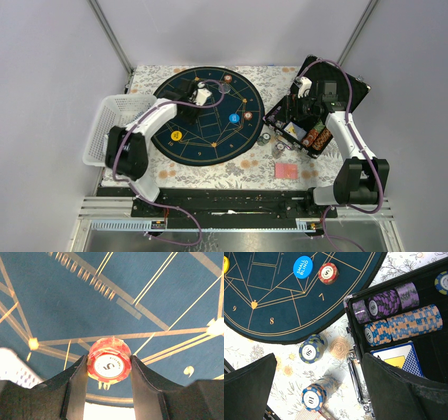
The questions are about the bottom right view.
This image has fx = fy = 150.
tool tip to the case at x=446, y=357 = 21 centimetres
